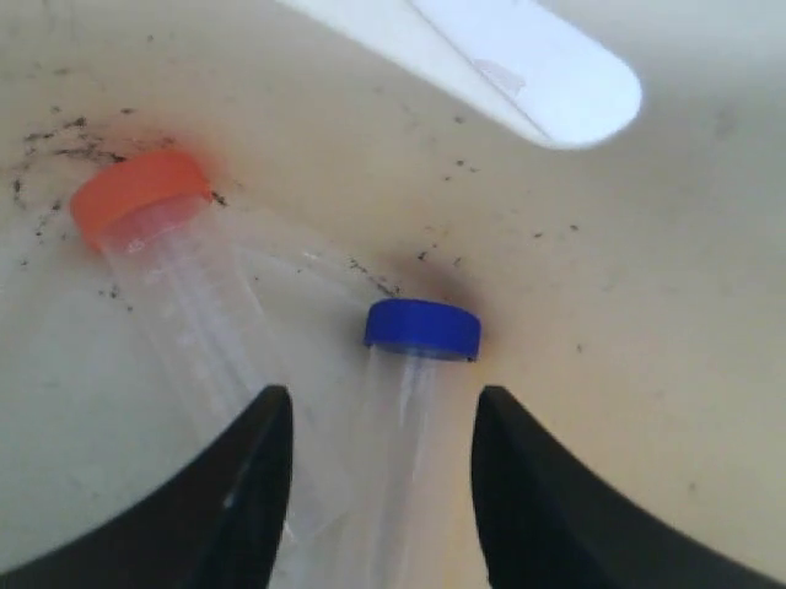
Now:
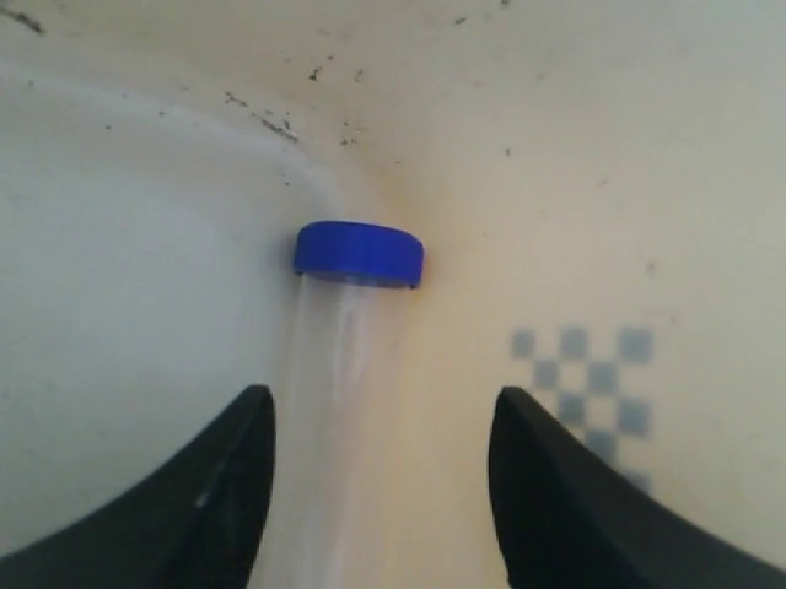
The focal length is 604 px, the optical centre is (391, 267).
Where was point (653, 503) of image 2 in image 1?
on the gripper
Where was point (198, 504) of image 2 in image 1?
on the gripper
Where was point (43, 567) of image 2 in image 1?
on the gripper
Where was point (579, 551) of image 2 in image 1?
on the gripper
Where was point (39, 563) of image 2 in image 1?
on the gripper
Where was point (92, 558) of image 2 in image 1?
on the gripper
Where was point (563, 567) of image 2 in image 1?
on the gripper
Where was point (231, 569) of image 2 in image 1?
on the gripper
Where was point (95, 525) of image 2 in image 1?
on the gripper
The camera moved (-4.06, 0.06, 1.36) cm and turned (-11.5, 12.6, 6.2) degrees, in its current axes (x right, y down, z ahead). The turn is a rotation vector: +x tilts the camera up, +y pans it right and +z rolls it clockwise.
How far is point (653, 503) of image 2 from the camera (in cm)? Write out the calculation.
Same point in image 1: it moves with the camera, so can't triangulate
Estimated depth ≈ 7.9 cm
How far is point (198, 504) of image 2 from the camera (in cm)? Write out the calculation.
Same point in image 1: it moves with the camera, so can't triangulate
Estimated depth ≈ 7.5 cm
